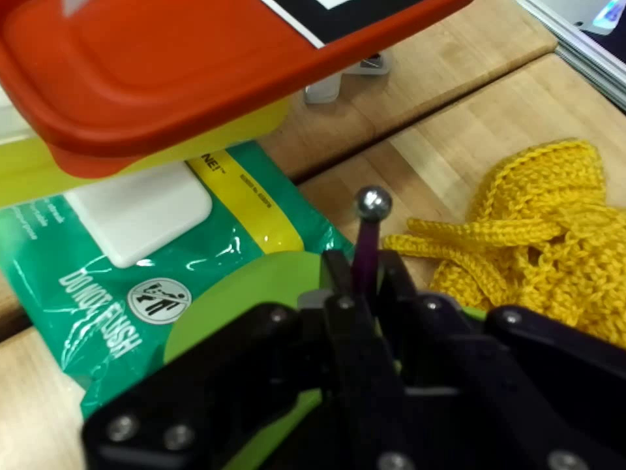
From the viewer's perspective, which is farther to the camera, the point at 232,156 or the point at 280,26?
the point at 232,156

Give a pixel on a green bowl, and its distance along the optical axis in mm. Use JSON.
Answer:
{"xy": [245, 284], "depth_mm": 191}

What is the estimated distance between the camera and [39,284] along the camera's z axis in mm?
218

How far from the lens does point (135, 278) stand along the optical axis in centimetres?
23.1

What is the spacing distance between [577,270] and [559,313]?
0.074 feet

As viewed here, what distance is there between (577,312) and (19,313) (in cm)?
28.9

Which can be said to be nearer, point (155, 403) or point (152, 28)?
point (155, 403)

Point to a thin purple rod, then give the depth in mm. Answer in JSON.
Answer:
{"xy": [367, 238], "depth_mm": 158}

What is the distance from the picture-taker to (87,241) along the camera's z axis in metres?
0.235

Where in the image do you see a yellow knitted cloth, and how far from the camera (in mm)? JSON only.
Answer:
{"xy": [544, 228], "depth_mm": 254}

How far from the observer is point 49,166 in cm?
20.0

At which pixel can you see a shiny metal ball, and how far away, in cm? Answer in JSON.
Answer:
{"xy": [373, 202], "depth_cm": 15.3}

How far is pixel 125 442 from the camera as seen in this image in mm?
78

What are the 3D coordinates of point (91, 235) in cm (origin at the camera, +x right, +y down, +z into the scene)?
(-11.1, 0.0, 23.3)

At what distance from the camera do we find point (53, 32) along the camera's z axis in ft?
0.622

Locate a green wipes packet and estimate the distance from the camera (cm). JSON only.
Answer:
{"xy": [75, 281], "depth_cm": 22.4}

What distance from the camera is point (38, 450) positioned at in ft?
0.720

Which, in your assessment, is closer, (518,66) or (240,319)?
(240,319)

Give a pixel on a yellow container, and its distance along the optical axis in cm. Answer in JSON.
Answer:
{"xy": [225, 140], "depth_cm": 25.0}

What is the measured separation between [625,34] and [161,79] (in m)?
0.640

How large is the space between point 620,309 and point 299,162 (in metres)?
0.198

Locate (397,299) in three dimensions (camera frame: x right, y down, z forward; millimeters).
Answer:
(24, 19, 140)

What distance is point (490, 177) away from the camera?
30.8 cm
